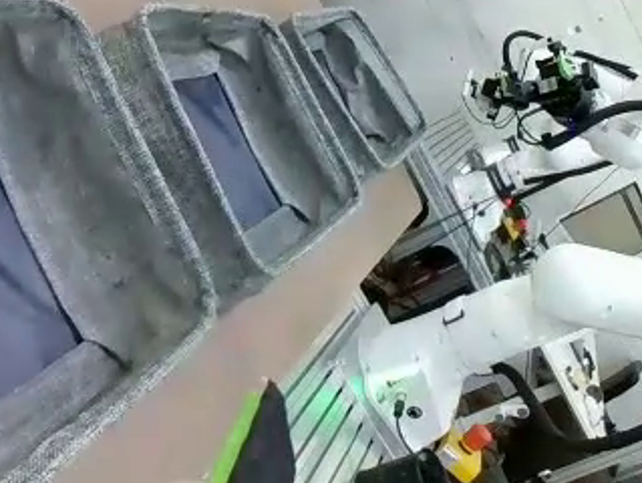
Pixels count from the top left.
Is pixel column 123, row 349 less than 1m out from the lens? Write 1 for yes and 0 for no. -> 1
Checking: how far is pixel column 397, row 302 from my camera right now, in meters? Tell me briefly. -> About 2.505m from the camera.
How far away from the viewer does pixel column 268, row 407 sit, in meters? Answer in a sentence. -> It's about 0.136m away.
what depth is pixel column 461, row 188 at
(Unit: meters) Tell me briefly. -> 2.119m from the camera.
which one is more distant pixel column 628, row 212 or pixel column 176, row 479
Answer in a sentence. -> The farther one is pixel column 628, row 212.
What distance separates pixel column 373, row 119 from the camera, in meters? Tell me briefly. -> Close to 1.091m.
